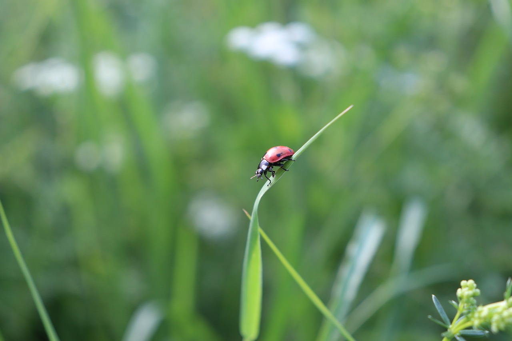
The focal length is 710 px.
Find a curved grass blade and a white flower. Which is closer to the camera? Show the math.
Curved grass blade: at (256, 257), depth ≈ 11.7 cm
White flower: at (289, 47), depth ≈ 18.7 cm
Comparison: 11.7 < 18.7
Closer to the camera: curved grass blade
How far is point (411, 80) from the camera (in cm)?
20.3
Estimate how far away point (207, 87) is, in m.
0.252
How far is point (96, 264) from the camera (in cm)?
21.4
